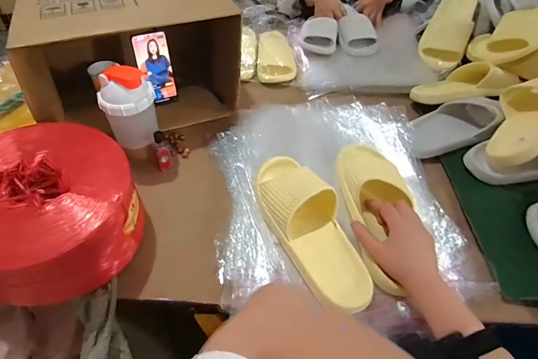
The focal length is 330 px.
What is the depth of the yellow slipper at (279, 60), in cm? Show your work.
Opposite edges: (276, 30), (276, 83)
Actual size parallel to the image plane ~ 14.6 cm
Size in pixels = 83 - 30 = 53 px
Depth = focal length * actual size / size in pixels = 330 * 14.6 / 53 = 90.9 cm
